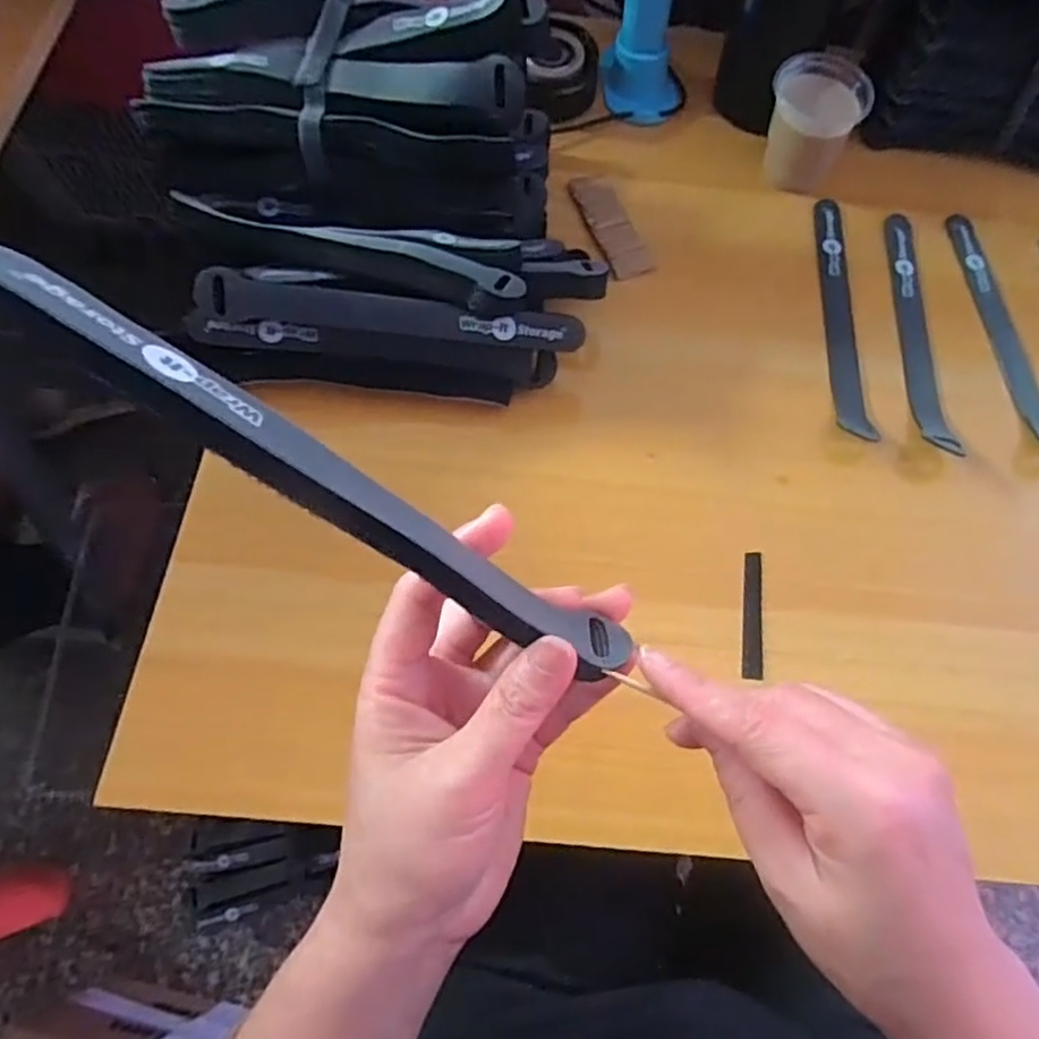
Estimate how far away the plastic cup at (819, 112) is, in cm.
50.1
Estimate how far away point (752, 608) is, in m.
0.384
